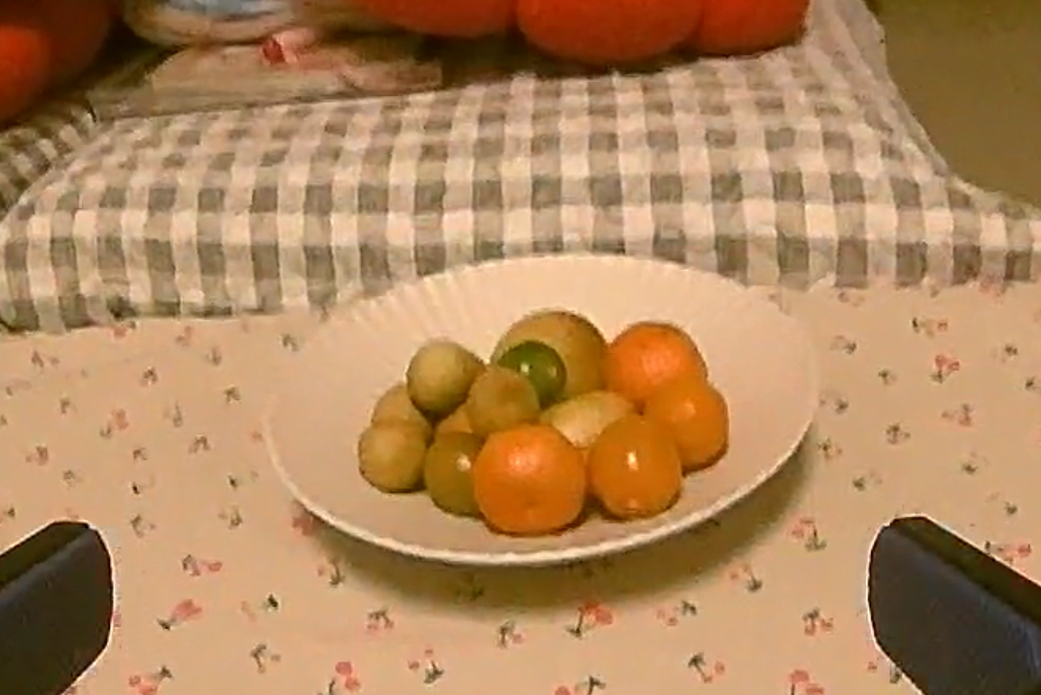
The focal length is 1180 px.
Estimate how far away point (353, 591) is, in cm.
42.1
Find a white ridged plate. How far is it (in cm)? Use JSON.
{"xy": [756, 350], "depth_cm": 47.2}
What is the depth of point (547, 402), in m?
0.43
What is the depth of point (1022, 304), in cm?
52.8
